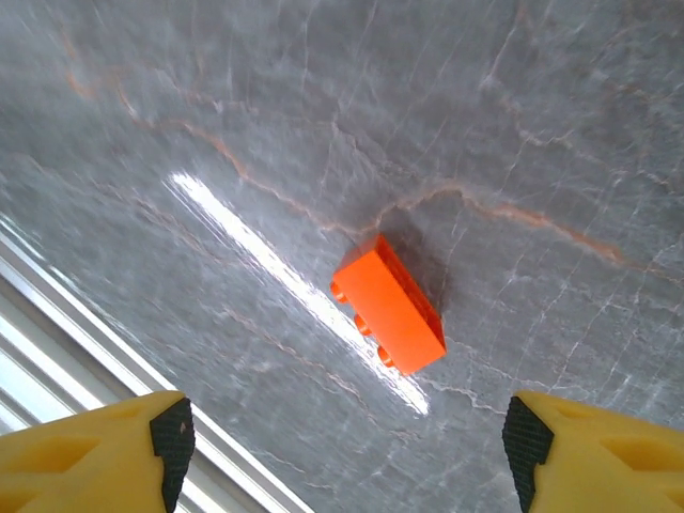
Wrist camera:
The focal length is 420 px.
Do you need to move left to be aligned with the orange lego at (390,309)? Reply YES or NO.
NO
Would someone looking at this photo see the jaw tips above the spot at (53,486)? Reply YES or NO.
YES
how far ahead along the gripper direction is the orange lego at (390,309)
5.9cm
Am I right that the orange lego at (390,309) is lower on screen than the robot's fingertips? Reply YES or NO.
NO
